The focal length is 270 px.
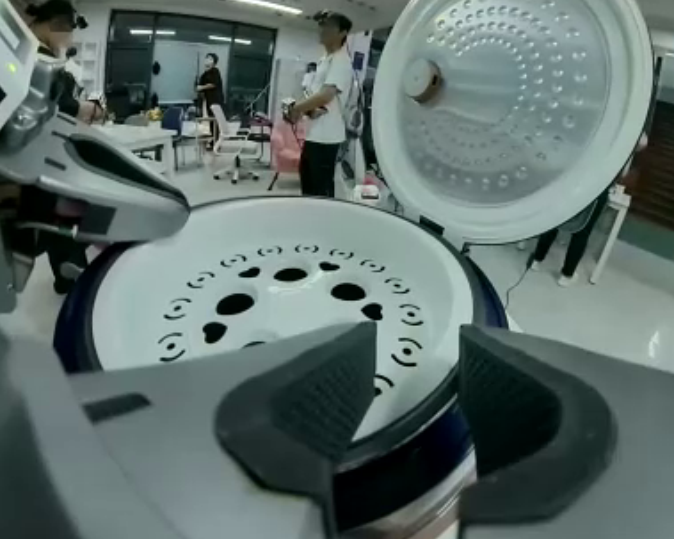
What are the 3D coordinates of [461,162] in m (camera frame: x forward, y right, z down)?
(0.198, 0.104, -0.089)

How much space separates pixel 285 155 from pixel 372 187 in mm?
1094

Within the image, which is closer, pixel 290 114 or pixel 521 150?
pixel 521 150

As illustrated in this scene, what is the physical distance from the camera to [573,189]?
11.7 centimetres

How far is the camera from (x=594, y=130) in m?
0.10

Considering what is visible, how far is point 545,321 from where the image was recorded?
1.42 m

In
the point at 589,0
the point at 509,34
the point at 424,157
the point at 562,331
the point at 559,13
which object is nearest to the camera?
the point at 589,0

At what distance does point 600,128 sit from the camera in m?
0.09

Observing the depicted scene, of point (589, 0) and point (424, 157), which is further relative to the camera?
point (424, 157)

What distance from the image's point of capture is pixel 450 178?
212 millimetres

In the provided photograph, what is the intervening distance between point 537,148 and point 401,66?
0.591ft

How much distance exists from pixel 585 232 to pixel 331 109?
76.72 inches

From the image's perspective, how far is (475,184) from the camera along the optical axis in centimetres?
19.1

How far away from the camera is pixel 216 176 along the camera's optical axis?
10.704 feet

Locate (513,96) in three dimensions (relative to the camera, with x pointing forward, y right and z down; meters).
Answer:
(0.142, 0.127, -0.125)

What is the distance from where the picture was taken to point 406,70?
0.729 feet

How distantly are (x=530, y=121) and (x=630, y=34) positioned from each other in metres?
0.09

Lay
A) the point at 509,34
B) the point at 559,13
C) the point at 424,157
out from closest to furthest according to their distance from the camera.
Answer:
1. the point at 559,13
2. the point at 509,34
3. the point at 424,157

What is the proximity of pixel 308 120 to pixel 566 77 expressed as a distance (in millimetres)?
1796

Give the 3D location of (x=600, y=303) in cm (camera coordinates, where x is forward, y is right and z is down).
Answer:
(145.1, 190.7, 39.6)

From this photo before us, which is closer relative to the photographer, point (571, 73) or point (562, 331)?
point (571, 73)

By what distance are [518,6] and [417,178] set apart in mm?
183

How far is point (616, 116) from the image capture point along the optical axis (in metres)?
0.08
